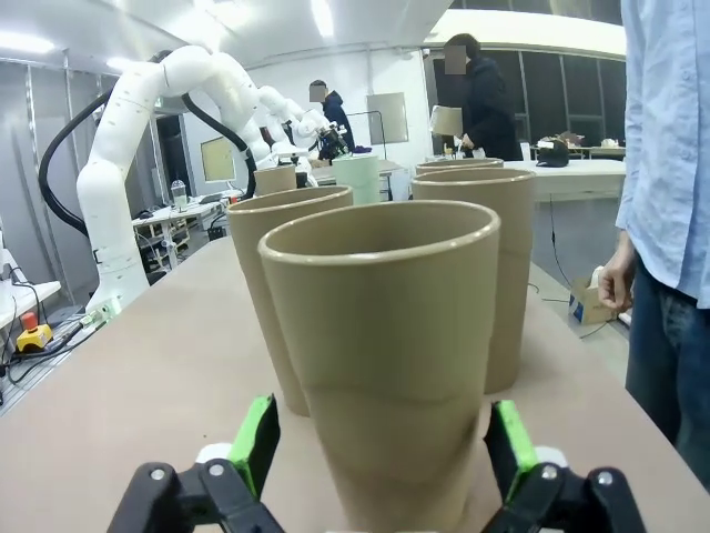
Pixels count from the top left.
### What's the distance between pixel [551, 342] and pixel [372, 54]? In metres, please. Reply in plain English.
I'd say 5.68 metres.

### How far does the camera sit from pixel [204, 73]? In metres, please. Reply in plain English.
About 0.87 metres.

### Does pixel [67, 242] appear closer to the camera than pixel [529, 332] in this picture? Yes or no?
no

### What is the distance between the camera and pixel [372, 54]? In metres, please. Reply in plain English.
I'd estimate 5.02 metres.

### nearer the camera? pixel [551, 342] or pixel [398, 134]
Reply in plain English.
Pretty sure it's pixel [551, 342].

### Quick one: depth of pixel [105, 84]? In metres, please. Reply in plain English.
Looks like 3.49 metres.

### What is the distance between pixel [529, 332] and pixel [204, 73], measured point to point? In metres, please. Reply in plain English.
Around 0.94 metres, point to point.

